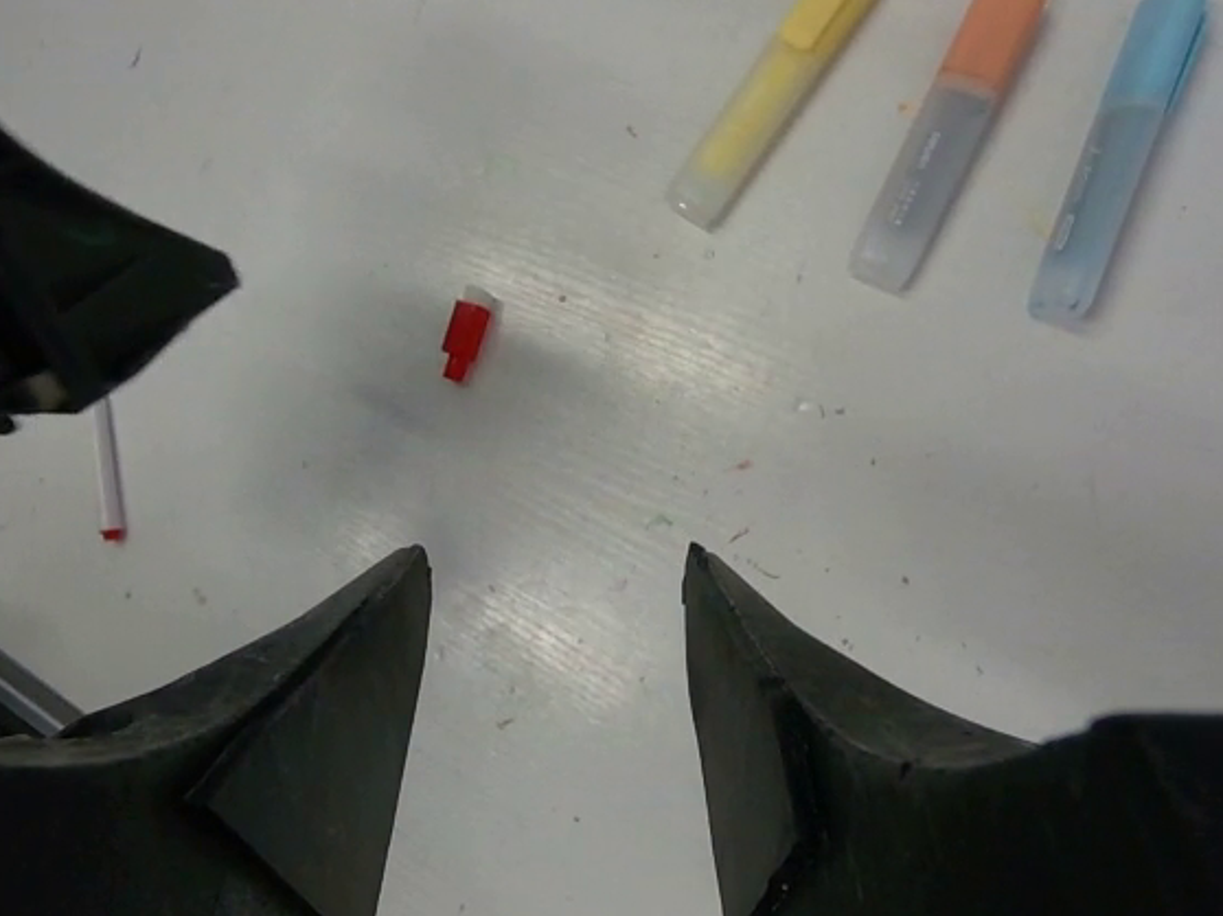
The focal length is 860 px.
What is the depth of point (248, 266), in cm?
41.7
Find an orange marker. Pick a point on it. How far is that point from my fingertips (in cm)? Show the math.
Where the fingertips would meet: pixel (551, 571), depth ≈ 14.9 cm
Orange marker: pixel (987, 53), depth ≈ 30.8 cm
Ahead = object depth - fingertip depth = 30.8 - 14.9 = 15.9 cm
Right of the fingertips ≈ 15.2 cm
Down from the fingertips ≈ -16.7 cm
Total distance = √(ahead² + right² + down²) = √(15.9² + 15.2² + (-16.7)²) = 27.6 cm
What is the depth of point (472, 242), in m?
0.38
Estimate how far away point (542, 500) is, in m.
0.36
